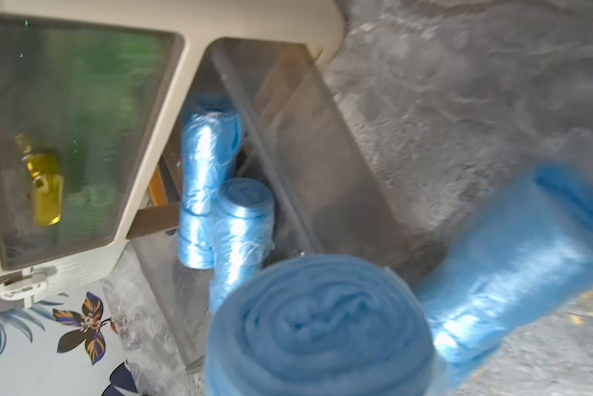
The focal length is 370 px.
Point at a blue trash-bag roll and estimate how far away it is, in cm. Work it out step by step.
Position in the image: (243, 206)
Opposite edges: (213, 245), (271, 247)
Apparent span = √((271 - 213)² + (247 - 245)²) = 58 px
Physical span ≈ 3.7 cm
Depth = focal length × physical span / apparent span = 370 × 3.7 / 58 = 23.6 cm
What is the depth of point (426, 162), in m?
0.172
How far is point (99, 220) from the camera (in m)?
0.232
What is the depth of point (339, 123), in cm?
18.6
